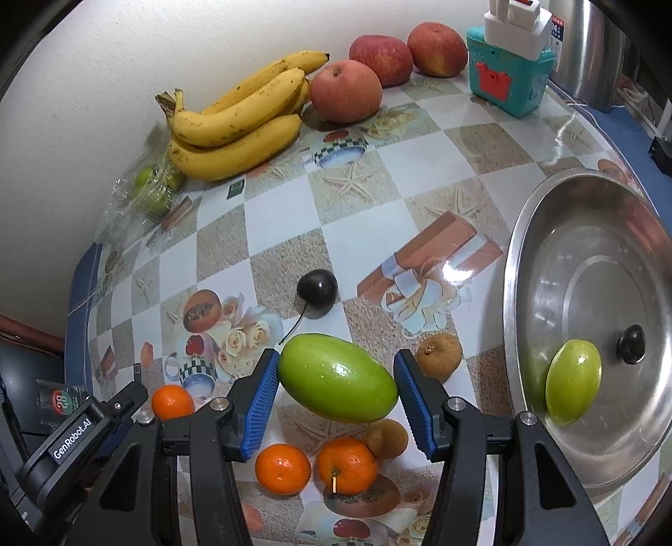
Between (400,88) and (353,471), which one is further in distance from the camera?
(400,88)

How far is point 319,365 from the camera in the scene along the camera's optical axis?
9.8 centimetres

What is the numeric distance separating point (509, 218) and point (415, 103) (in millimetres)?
161

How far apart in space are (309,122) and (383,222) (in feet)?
0.566

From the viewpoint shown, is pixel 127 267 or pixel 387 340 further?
pixel 127 267

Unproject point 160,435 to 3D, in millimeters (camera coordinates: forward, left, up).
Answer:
(56, 53, -44)

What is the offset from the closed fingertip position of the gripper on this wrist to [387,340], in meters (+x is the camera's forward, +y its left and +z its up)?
(0.031, -0.033, 0.004)

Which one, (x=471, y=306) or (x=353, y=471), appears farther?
(x=471, y=306)

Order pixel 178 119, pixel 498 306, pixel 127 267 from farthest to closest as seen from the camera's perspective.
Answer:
pixel 127 267
pixel 178 119
pixel 498 306

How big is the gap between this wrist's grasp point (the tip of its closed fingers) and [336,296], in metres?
0.059

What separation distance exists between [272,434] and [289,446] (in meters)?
0.026

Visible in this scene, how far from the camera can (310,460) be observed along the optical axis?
0.152 metres

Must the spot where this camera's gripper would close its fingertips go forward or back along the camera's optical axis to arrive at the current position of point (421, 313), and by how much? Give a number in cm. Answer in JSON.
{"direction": "forward", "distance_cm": 2.9}

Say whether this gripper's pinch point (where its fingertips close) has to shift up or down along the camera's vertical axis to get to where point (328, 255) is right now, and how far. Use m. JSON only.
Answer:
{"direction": "up", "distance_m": 0.061}

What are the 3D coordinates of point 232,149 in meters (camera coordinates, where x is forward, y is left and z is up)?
(0.227, 0.108, 0.146)

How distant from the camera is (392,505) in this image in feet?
0.408

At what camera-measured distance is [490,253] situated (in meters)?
0.153

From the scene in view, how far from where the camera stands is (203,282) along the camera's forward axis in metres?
0.224

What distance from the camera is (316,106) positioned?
8.21 inches

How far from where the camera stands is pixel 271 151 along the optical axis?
23.2cm

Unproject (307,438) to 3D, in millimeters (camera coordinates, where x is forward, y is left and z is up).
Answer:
(157, 19, -104)

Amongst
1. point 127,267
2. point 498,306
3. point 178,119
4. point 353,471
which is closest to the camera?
point 353,471

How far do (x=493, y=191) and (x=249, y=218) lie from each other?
0.694ft

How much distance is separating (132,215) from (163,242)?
82 millimetres

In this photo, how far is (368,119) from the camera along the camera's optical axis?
22.2 cm

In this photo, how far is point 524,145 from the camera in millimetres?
162

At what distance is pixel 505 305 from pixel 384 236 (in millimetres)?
96
